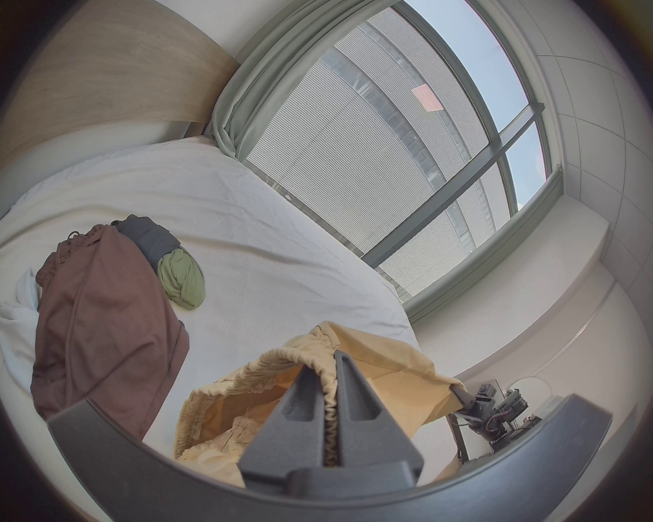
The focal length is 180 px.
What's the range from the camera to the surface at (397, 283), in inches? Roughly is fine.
about 66 inches
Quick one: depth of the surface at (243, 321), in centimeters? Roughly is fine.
about 38 centimeters
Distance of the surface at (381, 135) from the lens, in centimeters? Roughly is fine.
about 102 centimeters
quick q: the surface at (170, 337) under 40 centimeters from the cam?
yes
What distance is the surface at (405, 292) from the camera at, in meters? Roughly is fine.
about 1.79 meters
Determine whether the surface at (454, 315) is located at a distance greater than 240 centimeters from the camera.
no
